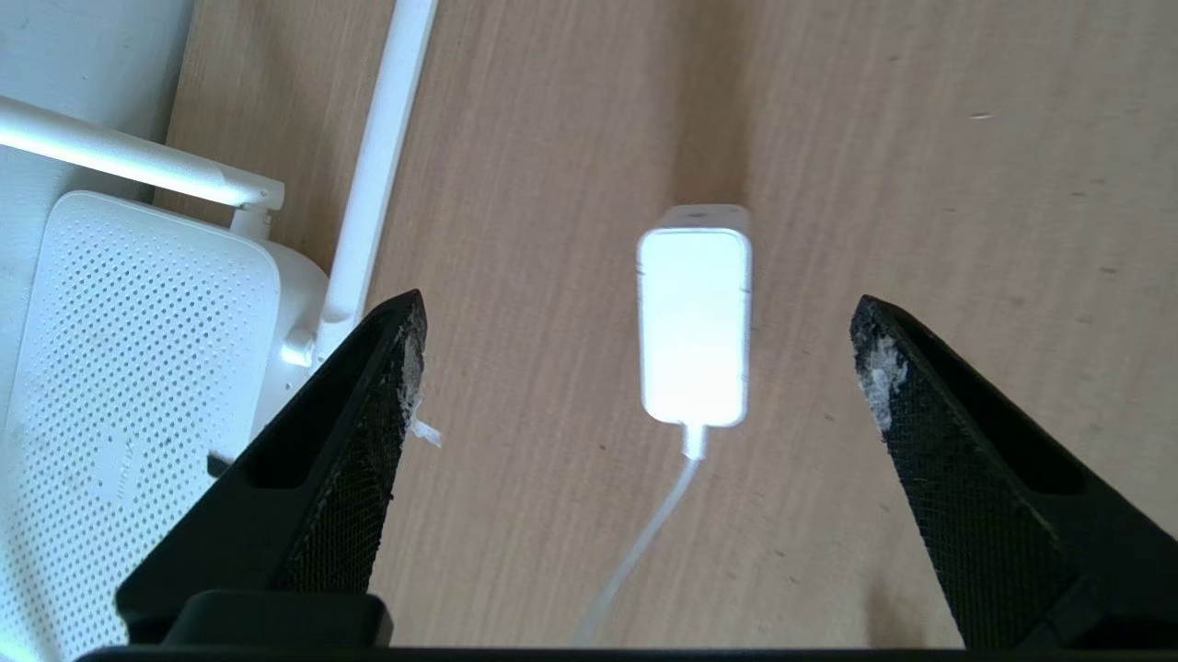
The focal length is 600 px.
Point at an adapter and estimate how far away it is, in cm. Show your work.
Position in the image: (696, 323)
Endpoints: (639, 316), (750, 316)
Span in pixels = 750 - 639 = 111 px
Real span ≈ 3.2 cm
Depth = focal length · real span / span in pixels = 600 · 3.2 / 111 = 17.3 cm
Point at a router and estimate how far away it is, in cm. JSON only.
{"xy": [138, 369], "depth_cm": 27.4}
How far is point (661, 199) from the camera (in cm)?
25.0
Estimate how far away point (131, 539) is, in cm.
27.7
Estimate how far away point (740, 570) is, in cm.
23.8
